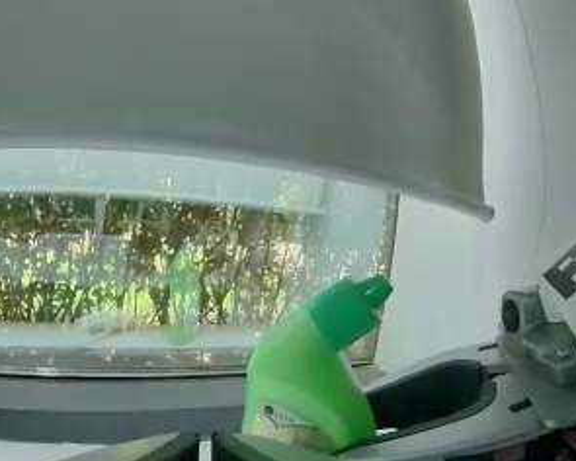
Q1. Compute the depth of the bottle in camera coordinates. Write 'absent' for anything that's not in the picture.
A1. Depth: 13.1 centimeters.

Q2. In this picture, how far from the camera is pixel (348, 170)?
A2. 26.5 centimeters, roughly.

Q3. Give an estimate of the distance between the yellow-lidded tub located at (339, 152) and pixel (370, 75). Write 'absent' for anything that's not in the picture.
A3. absent

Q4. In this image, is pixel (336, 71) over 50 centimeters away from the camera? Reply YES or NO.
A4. NO

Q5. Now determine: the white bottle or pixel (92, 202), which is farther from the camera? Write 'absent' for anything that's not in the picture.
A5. absent

